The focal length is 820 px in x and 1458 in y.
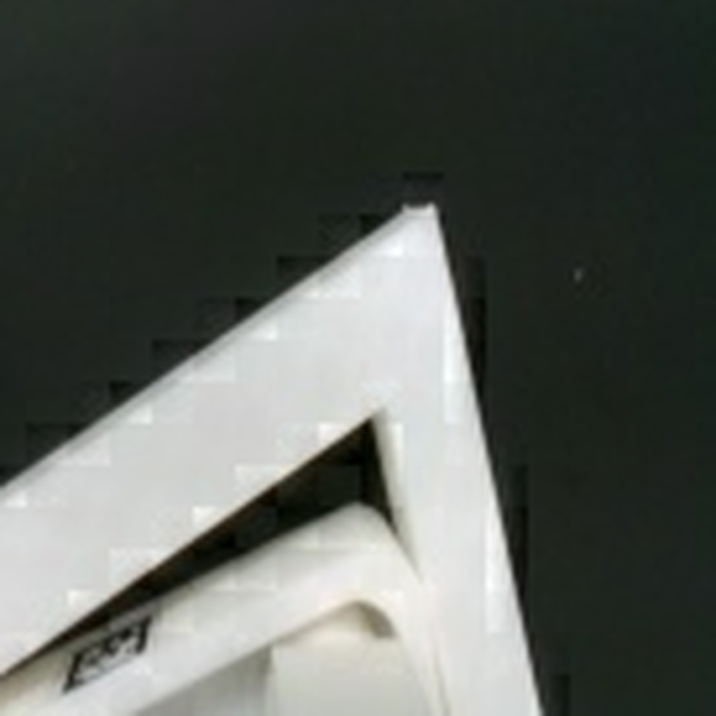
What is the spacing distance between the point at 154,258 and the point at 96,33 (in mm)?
35

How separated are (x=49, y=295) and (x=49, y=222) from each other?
10 millimetres

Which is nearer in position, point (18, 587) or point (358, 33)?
point (18, 587)

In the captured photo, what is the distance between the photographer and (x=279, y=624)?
0.635 feet

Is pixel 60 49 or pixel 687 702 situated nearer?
pixel 60 49

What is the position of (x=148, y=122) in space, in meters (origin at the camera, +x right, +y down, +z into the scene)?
(-0.053, -0.034, 0.207)

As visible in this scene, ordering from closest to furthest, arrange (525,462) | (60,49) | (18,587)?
(18,587) → (60,49) → (525,462)

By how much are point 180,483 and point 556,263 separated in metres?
0.11

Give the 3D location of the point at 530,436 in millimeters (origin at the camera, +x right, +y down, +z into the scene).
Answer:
(46, 12, 226)

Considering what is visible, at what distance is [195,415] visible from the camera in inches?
7.28

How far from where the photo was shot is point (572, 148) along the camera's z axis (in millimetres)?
225

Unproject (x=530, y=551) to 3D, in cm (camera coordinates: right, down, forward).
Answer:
(4.6, 2.9, 22.8)

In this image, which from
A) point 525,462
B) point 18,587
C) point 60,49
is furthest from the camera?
point 525,462

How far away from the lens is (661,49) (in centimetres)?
22.7

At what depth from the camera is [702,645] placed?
237mm

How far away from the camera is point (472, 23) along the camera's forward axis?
219 mm

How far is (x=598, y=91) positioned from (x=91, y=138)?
13.2 centimetres

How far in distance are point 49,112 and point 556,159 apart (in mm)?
132

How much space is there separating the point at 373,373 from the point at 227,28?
6.4 cm

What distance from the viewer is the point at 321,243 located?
21.5cm

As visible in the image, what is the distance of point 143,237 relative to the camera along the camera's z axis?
8.18 inches

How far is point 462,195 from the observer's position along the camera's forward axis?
0.724ft
